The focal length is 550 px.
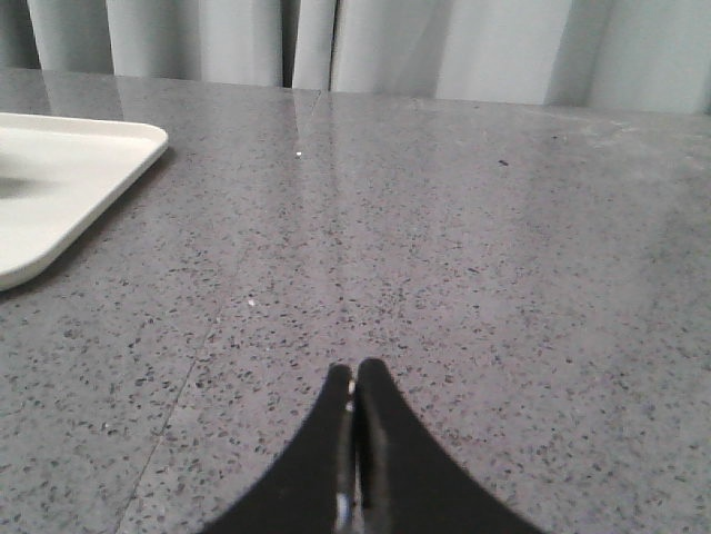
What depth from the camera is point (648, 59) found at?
598 mm

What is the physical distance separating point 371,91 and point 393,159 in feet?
0.684

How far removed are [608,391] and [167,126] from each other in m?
0.398

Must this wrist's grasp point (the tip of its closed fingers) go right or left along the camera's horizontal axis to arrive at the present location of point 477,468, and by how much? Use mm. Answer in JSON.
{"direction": "right", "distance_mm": 39}

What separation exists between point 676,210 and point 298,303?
27.5 cm

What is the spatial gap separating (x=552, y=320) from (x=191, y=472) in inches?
6.76

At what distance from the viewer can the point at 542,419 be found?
0.675ft

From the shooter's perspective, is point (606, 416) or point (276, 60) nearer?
point (606, 416)

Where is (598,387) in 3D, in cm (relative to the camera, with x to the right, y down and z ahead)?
(9.9, 5.4, 22.2)

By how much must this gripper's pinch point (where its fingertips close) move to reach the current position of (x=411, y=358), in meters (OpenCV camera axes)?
(0.022, 0.012, 0.114)

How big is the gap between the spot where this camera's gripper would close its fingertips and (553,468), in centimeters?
10.5

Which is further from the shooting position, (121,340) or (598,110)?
(598,110)

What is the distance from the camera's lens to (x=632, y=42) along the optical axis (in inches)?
23.47

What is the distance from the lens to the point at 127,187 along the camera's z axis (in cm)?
34.0

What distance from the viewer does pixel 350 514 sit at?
0.209 ft

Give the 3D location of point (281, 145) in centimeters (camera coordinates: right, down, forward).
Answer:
(-5.7, -8.9, 44.7)

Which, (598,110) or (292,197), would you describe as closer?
(292,197)

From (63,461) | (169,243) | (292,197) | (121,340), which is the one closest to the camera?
(63,461)

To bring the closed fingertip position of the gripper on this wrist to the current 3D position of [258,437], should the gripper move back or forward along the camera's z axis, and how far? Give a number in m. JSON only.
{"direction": "forward", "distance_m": 0.075}

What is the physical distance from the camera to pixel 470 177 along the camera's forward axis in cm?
41.0

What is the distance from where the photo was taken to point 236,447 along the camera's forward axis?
18.7cm

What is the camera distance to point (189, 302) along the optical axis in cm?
25.6

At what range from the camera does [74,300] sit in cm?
25.2

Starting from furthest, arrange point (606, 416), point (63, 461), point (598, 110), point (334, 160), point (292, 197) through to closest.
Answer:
1. point (598, 110)
2. point (334, 160)
3. point (292, 197)
4. point (606, 416)
5. point (63, 461)

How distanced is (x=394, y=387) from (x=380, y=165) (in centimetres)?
33.6

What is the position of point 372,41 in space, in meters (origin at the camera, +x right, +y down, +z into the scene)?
(0.022, -0.225, 0.584)

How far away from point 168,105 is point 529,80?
0.379m
